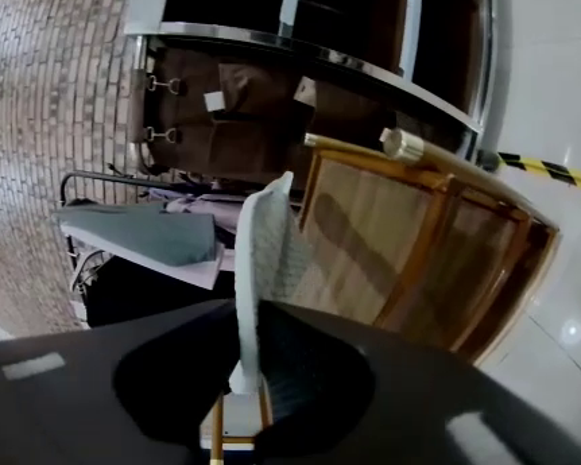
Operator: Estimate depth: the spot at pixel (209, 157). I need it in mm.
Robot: 402 millimeters.
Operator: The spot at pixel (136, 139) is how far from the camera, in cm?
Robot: 31.3 centimeters.
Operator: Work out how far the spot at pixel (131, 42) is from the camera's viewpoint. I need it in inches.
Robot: 17.4 inches.
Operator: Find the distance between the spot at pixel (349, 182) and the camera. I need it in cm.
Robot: 28.1 centimeters.
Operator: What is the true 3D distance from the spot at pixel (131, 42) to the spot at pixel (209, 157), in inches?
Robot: 29.3 inches.
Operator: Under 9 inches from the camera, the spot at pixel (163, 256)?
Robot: No.
